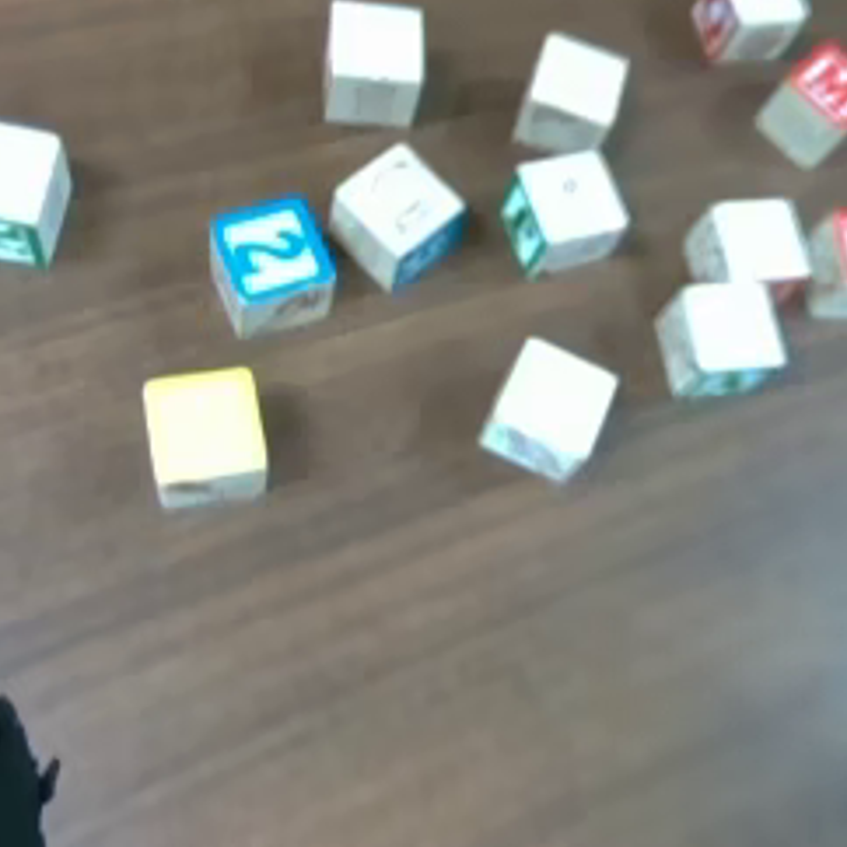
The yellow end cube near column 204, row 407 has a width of 1.1 inches.
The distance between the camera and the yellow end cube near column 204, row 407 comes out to 12.4 inches.
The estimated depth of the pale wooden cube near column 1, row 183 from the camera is 12.7 inches.
